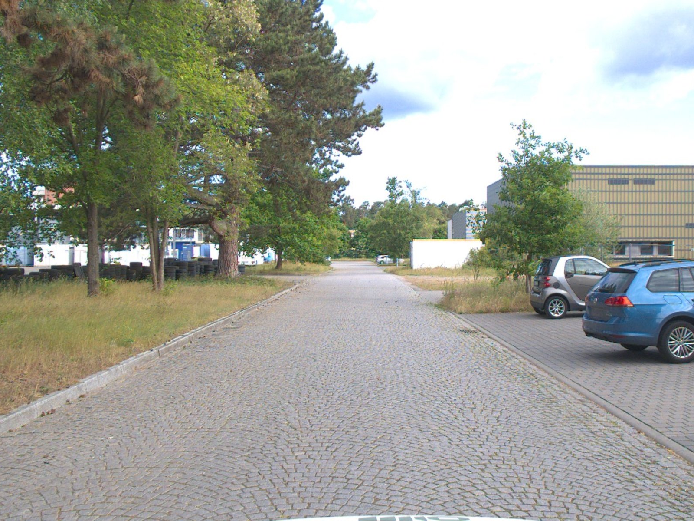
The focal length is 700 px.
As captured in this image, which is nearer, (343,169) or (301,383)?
(301,383)

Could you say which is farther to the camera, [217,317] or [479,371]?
[217,317]

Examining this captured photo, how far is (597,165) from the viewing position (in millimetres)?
72566

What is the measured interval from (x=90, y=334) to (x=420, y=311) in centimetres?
1180

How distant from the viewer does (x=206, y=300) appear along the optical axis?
20.4 meters

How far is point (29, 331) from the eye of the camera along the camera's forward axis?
10.5 metres

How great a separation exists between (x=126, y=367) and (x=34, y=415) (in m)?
2.78

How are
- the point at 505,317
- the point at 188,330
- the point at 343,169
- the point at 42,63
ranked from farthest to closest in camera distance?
the point at 343,169
the point at 505,317
the point at 188,330
the point at 42,63

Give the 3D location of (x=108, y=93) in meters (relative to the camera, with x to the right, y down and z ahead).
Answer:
(-2.91, -1.93, 8.65)

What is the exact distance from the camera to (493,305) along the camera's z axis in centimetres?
2023

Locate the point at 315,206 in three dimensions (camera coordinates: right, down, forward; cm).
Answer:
(-179, -288, 3955)

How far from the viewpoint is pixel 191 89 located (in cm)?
1687

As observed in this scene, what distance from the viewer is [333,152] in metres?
35.9

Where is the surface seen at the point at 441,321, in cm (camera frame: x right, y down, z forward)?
(240, 147, 1770)

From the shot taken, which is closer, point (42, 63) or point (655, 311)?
point (42, 63)

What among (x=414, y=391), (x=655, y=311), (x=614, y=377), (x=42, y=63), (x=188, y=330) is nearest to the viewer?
(x=414, y=391)

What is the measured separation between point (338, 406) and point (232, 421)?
110cm

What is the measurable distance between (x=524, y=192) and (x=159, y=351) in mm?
13266

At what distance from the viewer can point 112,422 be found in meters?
6.87

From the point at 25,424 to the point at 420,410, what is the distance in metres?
3.86

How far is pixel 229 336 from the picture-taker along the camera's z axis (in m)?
14.7

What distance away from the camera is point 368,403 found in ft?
24.0

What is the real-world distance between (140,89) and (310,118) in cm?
1730
